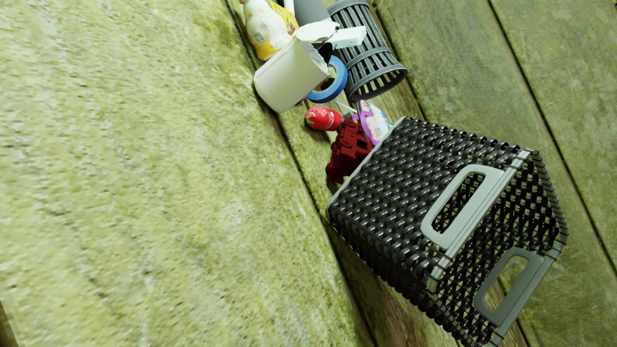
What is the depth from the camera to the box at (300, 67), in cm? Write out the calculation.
Edge pixels: (262, 100), (338, 24)
Real span across the view ~ 15.8 cm
Span in the image = sqrt((338 - 262)**2 + (100 - 24)**2) = 107 px
Focal length ~ 560 px
Distance = focal length * real span / span in the image = 560 * 15.8 / 107 = 82.7 cm
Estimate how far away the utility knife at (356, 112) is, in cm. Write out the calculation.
Edge pixels: (336, 102), (391, 124)
Real span across the view ~ 13.7 cm
Span in the image = sqrt((391 - 336)**2 + (124 - 102)**2) = 59 px
Distance = focal length * real span / span in the image = 560 * 13.7 / 59 = 130.0 cm
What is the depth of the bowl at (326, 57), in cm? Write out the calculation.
Edge pixels: (326, 42), (315, 103)
Real span across the view ~ 10.6 cm
Span in the image = sqrt((326 - 315)**2 + (103 - 42)**2) = 62 px
Distance = focal length * real span / span in the image = 560 * 10.6 / 62 = 95.7 cm
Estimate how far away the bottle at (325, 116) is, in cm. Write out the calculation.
Edge pixels: (305, 114), (341, 123)
Real span across the view ~ 6.7 cm
Span in the image = sqrt((341 - 305)**2 + (123 - 114)**2) = 37 px
Distance = focal length * real span / span in the image = 560 * 6.7 / 37 = 101.4 cm
